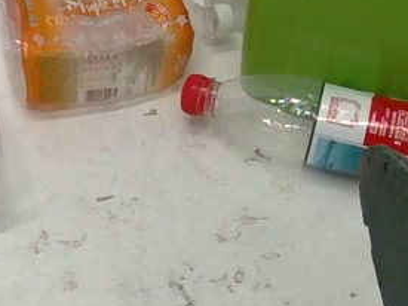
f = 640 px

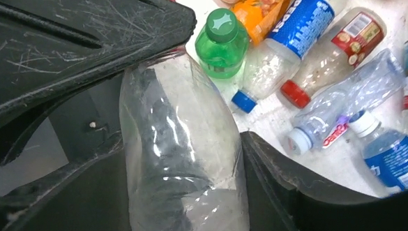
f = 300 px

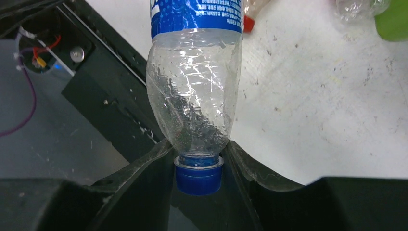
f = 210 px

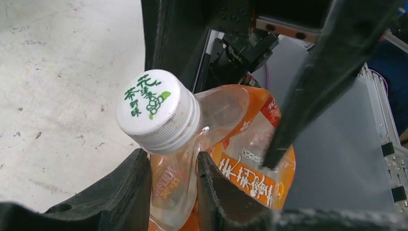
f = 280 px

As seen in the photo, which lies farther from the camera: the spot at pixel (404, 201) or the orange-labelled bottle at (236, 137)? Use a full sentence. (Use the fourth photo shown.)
When the spot at pixel (404, 201) and the orange-labelled bottle at (236, 137) are compared by camera distance, the farther is the spot at pixel (404, 201).
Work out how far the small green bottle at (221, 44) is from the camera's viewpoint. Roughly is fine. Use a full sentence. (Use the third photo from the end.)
Measured from the camera, the small green bottle at (221, 44) is 29cm away.
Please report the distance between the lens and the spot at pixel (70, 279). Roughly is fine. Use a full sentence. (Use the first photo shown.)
The range from the camera to the spot at pixel (70, 279) is 43cm.
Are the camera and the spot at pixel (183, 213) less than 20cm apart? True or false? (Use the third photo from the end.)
True.
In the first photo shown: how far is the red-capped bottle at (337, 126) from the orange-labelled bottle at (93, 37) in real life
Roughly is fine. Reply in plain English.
Straight-line distance, the orange-labelled bottle at (93, 37) to the red-capped bottle at (337, 126): 20cm.
